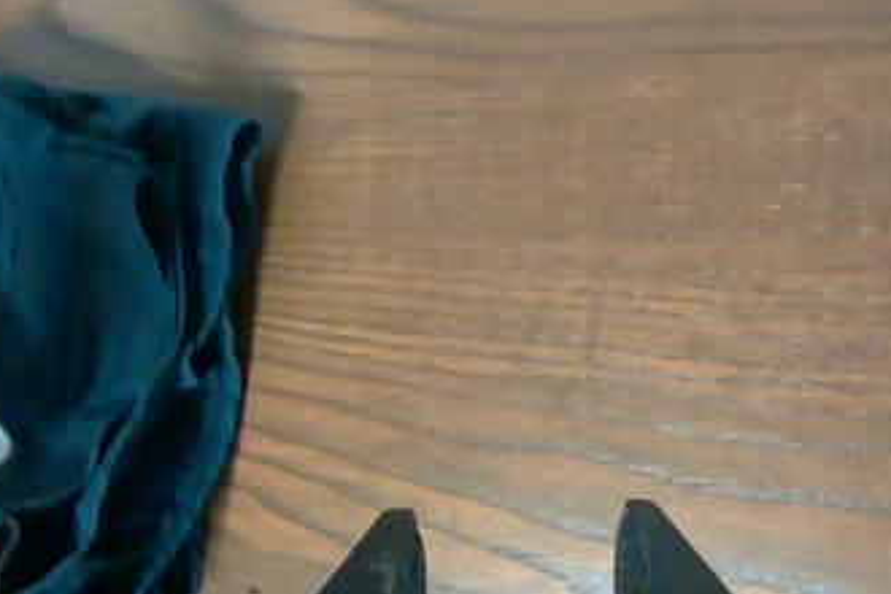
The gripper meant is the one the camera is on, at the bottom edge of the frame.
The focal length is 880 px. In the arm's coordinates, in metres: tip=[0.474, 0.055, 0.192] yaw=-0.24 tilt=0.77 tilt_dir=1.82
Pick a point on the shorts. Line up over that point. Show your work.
Shorts: pixel (36, 314)
Where the gripper would land: (785, 503)
Error right in the image ≈ -0.276 m
Error up in the image ≈ 0.069 m
Image right, in the arm's axes = (cos(yaw), sin(yaw)) = (cos(-0.24), sin(-0.24)) = (0.971, -0.238)
Image up, in the arm's axes = (-sin(yaw), cos(yaw)) = (0.238, 0.971)
Move = error right · image right + error up · image up = -0.276 · (0.971, -0.238) + 0.069 · (0.238, 0.971) = (-0.252, 0.133) m
Target = tip + move = (0.474, 0.055) + (-0.252, 0.133) = (0.222, 0.188) m
Distance to move = √((-0.252)² + 0.133²) = 0.285 m
Lined up before the move (within 0.02 m)? 0.285 ≥ 0.02, so no
